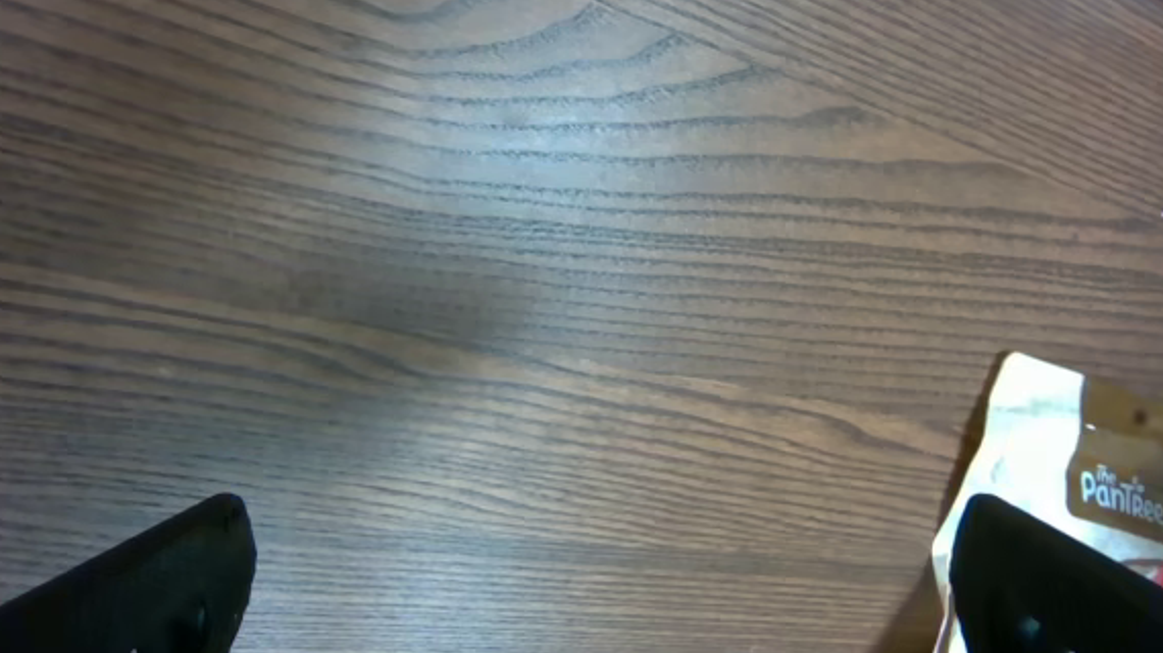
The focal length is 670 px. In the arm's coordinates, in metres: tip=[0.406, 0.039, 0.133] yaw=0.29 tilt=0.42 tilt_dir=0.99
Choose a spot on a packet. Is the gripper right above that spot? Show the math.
Packet: at (1094, 458)
Going straight down, the gripper lands at: (457, 319)
Error right in the picture ~ 0.333 m
Error up in the picture ~ -0.097 m
Picture right, in the arm's axes = (cos(yaw), sin(yaw)) = (cos(0.29), sin(0.29)) = (0.958, 0.286)
Picture up, in the arm's axes = (-sin(yaw), cos(yaw)) = (-0.286, 0.958)
Move = error right * picture right + error up * picture up = 0.333 * (0.958, 0.286) + (-0.097) * (-0.286, 0.958) = (0.347, 0.002) m
New position = tip + move = (0.406, 0.039) + (0.347, 0.002) = (0.753, 0.041) m
Length of the move = sqrt(0.347**2 + 0.002**2) = 0.347 m
Lined up (within 0.02 m)? 0.347 >= 0.02, so no
